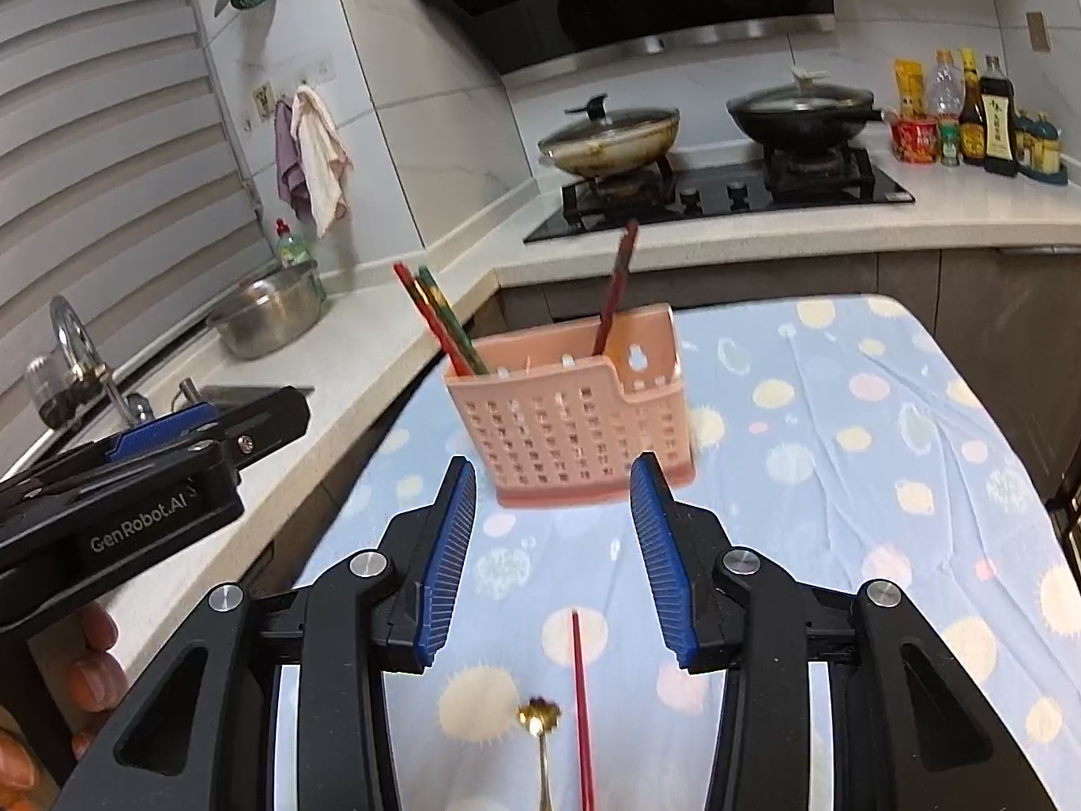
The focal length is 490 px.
The scene depth at the black hob at pixel [652, 194] is 96.8 cm.
From the viewpoint of this photo, the red chopstick at pixel [581, 704] is 25.7 cm away.
The span of the pink utensil basket at pixel [559, 423] from edge to edge is 17.8 cm.
